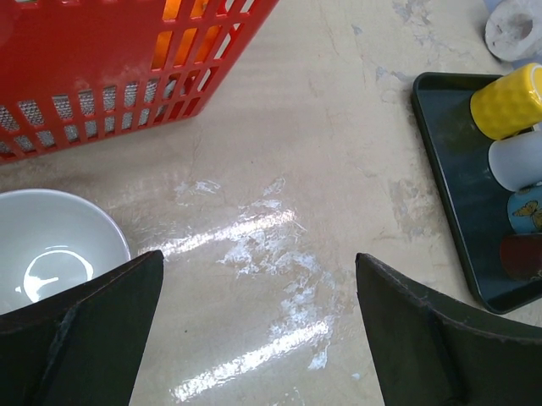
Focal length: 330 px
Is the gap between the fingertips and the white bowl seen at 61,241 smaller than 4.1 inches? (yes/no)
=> No.
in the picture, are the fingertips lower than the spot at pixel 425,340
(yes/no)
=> No.
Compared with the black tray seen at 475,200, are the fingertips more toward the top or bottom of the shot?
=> The fingertips are nearer the bottom of the shot than the black tray seen at 475,200.
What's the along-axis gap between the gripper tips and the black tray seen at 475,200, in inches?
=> Close to 9.5 inches.
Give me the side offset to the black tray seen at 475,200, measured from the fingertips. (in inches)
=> Maybe 11.9 inches to the right.
